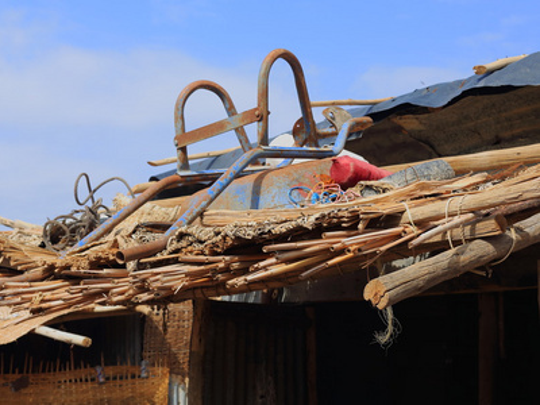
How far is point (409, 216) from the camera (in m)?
3.721
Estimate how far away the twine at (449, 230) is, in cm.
359.2
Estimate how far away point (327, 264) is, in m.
3.885
